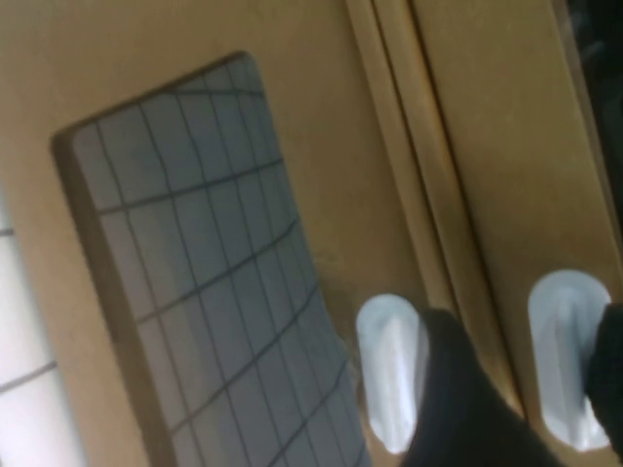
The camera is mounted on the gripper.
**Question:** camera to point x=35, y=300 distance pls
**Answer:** about 8.3 inches

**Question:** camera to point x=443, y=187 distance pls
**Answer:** about 5.3 inches

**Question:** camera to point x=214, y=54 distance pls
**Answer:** about 6.1 inches

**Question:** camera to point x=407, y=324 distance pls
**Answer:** about 5.6 inches

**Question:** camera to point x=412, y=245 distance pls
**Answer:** about 5.6 inches

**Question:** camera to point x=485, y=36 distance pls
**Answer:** about 5.0 inches

